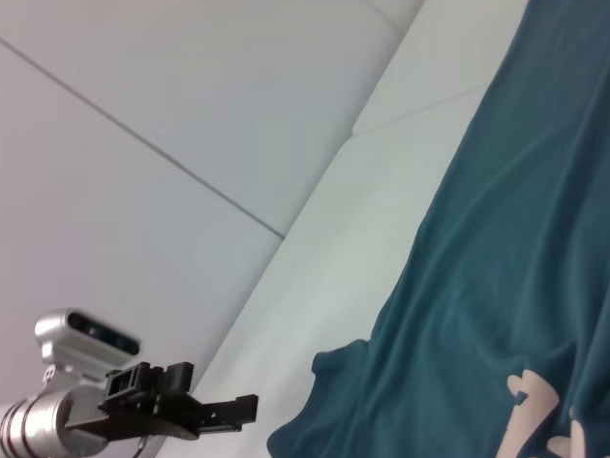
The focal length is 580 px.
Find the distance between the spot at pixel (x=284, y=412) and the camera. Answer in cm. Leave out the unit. 57.4
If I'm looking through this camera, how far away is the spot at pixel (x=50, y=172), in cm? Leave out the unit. 80.6
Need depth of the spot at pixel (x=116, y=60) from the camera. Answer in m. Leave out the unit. 0.834
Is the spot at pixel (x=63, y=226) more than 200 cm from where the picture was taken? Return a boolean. False
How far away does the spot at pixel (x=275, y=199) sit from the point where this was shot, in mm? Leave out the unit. 934
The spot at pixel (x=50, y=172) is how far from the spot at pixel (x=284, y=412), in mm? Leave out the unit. 473
